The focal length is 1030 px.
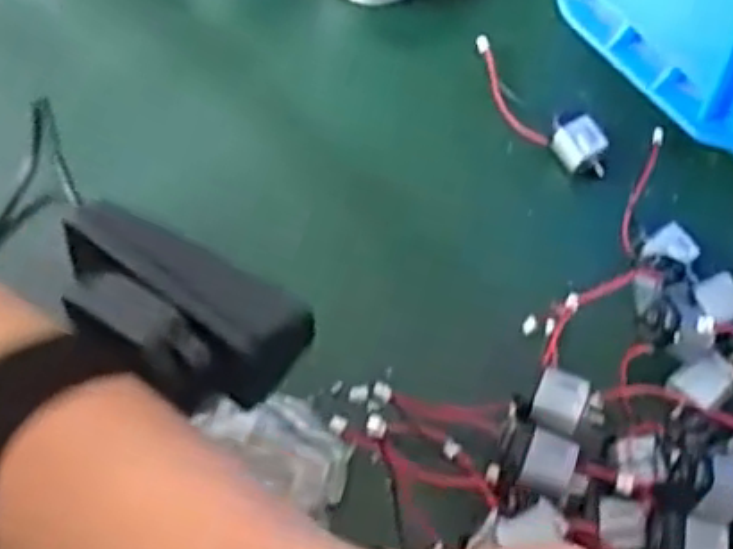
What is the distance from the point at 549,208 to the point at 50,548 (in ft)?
0.73

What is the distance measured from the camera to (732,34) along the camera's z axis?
0.35 meters

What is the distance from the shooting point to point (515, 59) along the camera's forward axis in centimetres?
43.0

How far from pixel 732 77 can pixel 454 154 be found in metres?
0.12

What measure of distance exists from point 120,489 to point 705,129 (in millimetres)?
252

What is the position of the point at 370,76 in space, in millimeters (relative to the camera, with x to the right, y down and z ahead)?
(2, -85, 442)

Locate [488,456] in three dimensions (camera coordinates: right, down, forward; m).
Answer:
(0.040, 0.059, 0.336)

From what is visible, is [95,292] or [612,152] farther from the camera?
[612,152]

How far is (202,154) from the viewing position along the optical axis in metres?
0.44

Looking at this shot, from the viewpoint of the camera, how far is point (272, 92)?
0.45 metres

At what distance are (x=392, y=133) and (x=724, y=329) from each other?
0.16 meters

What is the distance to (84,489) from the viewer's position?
0.839 ft

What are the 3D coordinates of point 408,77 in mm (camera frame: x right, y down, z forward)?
(18, -84, 439)

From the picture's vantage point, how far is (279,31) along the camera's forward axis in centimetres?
46.1

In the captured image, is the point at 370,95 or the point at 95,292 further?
the point at 370,95

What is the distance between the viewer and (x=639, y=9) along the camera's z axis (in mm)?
393

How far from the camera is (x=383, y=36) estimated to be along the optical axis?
0.45 metres

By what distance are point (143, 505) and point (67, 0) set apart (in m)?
0.29

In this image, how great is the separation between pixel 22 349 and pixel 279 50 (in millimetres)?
212

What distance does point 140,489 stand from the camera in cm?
25.5
